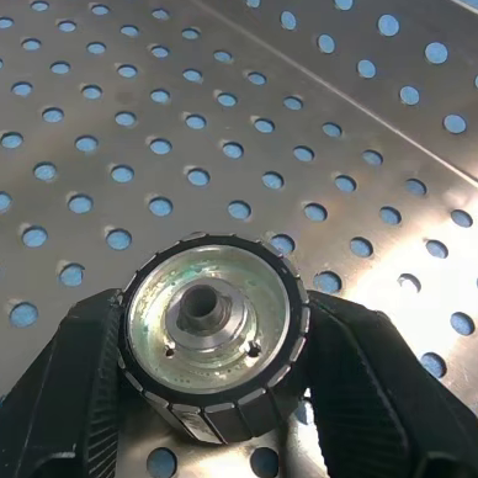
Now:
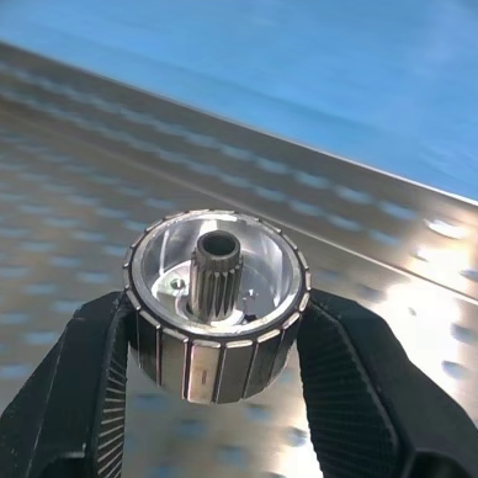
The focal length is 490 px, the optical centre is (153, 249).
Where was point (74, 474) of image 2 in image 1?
on the gripper
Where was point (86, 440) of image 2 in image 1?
on the gripper
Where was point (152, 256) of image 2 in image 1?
moved
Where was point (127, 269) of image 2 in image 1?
moved
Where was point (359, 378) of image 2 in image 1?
on the gripper
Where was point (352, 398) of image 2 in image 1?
on the gripper
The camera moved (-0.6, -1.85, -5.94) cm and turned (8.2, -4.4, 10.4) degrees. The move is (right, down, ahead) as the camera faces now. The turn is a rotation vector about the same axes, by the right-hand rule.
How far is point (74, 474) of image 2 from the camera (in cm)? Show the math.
Match in image 1: it moves with the camera, so can't triangulate
Depth by eye ~ 6.0 cm
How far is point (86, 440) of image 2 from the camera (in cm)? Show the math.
Match in image 1: it moves with the camera, so can't triangulate
Depth by eye ~ 6.1 cm
